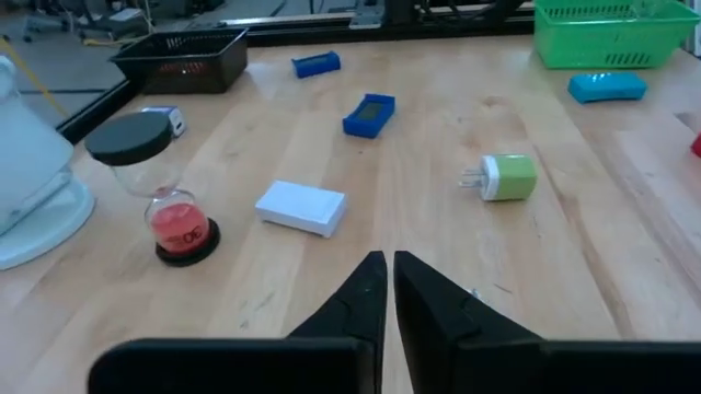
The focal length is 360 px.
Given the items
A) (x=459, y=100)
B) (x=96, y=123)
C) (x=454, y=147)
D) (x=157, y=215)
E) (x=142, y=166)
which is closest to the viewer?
(x=142, y=166)

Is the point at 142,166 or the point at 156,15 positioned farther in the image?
the point at 156,15

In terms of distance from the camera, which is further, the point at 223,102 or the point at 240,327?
the point at 223,102

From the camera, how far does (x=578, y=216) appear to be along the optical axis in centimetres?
25.2

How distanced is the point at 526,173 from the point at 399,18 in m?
0.411

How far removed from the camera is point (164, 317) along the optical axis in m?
0.219

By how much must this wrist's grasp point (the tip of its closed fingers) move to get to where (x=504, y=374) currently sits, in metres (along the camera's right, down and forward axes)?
(0.008, 0.002, -0.067)

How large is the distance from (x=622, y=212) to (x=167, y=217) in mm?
317

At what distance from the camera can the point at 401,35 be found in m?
0.551

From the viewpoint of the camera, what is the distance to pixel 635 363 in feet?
0.114

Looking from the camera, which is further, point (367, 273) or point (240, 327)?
point (240, 327)

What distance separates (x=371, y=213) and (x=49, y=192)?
279mm

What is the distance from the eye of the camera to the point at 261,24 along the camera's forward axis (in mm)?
626

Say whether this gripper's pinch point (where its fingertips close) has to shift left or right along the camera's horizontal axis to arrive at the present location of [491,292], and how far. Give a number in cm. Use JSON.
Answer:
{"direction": "right", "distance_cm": 7.3}

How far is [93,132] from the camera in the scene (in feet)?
0.652

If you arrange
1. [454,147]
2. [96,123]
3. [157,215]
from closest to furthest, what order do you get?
[157,215]
[454,147]
[96,123]

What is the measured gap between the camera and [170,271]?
24.6cm

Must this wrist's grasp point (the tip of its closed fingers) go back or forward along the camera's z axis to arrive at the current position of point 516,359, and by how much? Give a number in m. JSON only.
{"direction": "back", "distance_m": 0.069}

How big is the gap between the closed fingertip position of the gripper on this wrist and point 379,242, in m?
0.141

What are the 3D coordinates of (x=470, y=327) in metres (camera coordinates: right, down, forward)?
(0.020, 0.022, 0.061)

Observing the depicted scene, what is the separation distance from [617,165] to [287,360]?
1.119 feet

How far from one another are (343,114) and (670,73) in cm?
37.5

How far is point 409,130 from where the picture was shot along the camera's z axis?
35.6 cm

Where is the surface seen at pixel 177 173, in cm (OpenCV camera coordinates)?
(-11.2, -1.8, 22.7)

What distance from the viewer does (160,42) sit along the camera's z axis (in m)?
0.522

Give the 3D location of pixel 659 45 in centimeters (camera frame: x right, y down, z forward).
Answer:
(34.3, -17.4, 39.3)

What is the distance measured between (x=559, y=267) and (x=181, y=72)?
0.462m
